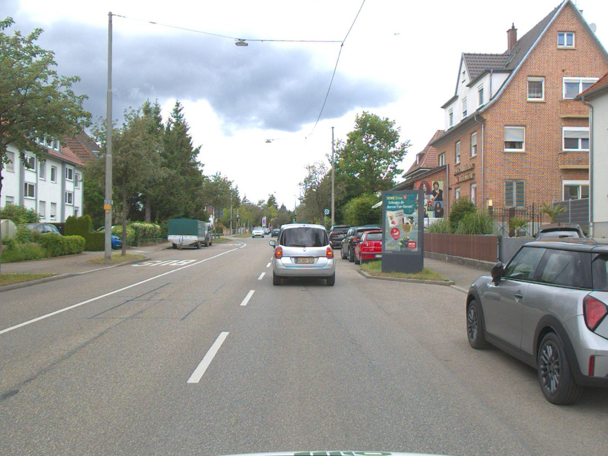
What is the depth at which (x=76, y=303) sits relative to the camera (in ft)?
40.6

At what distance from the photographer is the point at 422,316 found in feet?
34.8

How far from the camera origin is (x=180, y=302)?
12.3 meters

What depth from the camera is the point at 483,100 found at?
3829 centimetres

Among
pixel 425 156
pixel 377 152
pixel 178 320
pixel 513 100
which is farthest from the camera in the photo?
pixel 425 156

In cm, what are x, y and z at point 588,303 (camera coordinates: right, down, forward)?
(245, 62, 527)

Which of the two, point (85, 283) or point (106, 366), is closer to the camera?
point (106, 366)

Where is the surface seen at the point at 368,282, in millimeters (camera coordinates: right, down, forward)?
(1800, 1450, 17068)

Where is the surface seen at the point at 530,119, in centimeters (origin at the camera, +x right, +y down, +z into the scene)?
(1357, -623, 3663)

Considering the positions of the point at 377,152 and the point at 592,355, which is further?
the point at 377,152

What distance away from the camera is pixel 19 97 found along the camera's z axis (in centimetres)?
1636

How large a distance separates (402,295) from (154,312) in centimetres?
591

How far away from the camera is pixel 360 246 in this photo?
2474cm

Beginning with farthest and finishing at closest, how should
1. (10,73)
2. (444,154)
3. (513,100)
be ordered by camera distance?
(444,154), (513,100), (10,73)

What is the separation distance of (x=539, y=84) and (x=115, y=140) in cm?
2494

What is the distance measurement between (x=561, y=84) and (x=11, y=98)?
103 ft

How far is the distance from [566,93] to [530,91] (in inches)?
80.9

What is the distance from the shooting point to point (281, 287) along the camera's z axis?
51.1 ft

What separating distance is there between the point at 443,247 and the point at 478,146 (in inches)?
513

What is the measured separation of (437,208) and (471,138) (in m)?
6.73

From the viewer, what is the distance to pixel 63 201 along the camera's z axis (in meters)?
49.9

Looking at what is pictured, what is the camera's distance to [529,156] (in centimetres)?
3605
